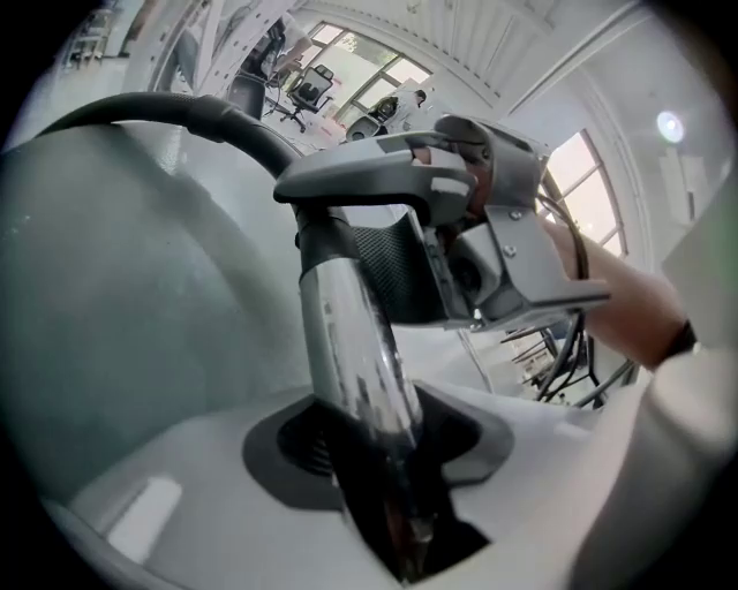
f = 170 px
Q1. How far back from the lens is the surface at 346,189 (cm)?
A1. I'd estimate 9.8 centimetres.

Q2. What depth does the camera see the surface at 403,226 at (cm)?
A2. Somewhere near 13.2 centimetres.

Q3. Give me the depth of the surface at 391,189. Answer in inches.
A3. That's 3.9 inches.

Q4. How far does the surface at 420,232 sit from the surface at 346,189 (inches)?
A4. I get 2.5 inches.

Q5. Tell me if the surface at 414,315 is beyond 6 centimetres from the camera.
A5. yes

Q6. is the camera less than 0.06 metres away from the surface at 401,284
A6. no

